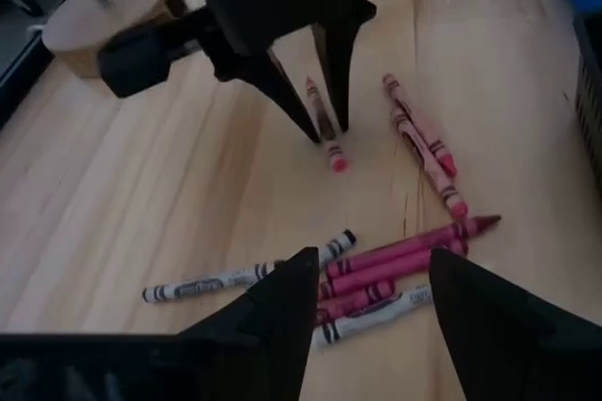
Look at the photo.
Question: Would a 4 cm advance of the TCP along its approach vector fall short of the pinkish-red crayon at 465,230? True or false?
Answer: true

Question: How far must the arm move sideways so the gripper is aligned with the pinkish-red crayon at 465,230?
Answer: 4.9 cm right

